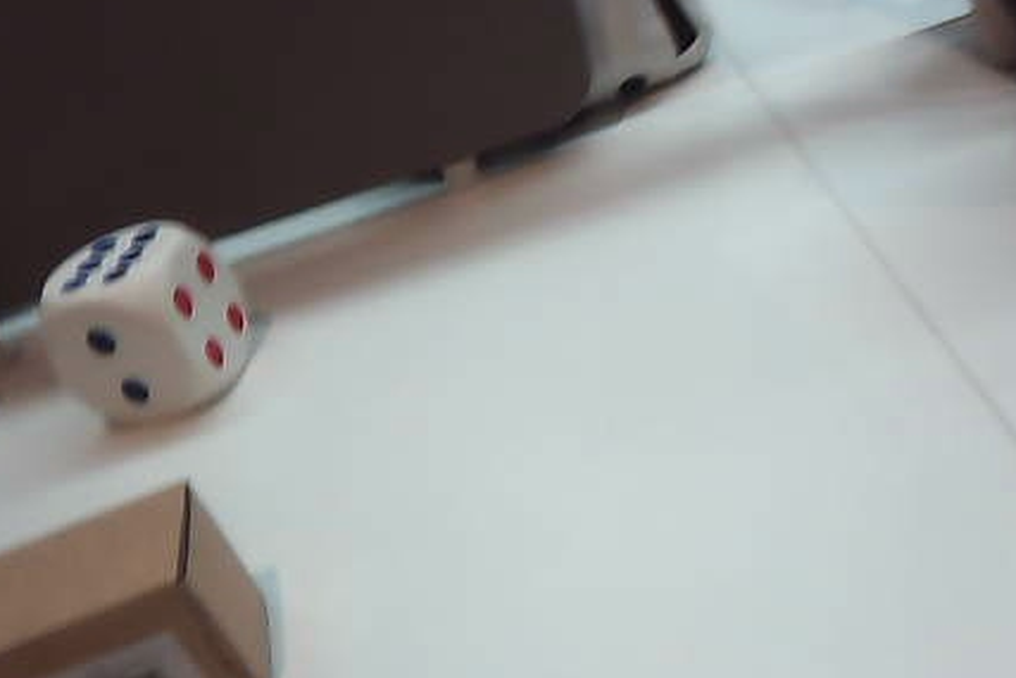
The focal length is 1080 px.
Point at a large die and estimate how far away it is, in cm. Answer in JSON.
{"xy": [143, 308], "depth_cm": 56.1}
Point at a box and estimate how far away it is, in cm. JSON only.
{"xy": [105, 641], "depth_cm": 37.8}
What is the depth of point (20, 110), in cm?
66.6
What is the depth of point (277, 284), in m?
0.71
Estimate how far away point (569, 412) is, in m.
0.50
